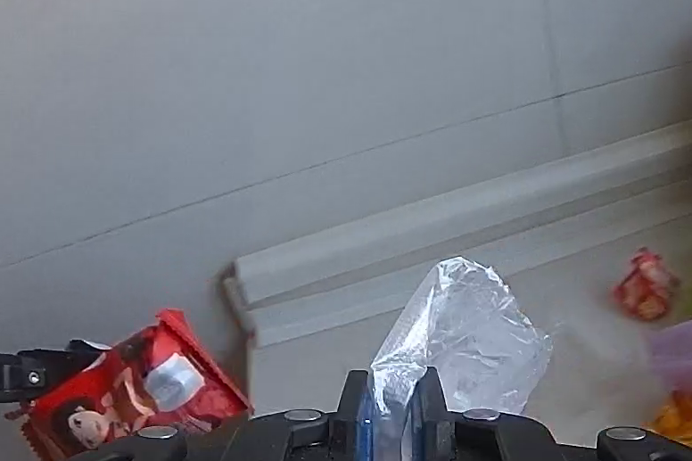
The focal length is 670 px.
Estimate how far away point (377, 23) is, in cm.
40.3
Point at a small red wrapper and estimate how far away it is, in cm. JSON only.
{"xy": [647, 291], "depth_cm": 40.0}
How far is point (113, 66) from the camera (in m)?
0.383
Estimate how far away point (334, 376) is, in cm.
42.8
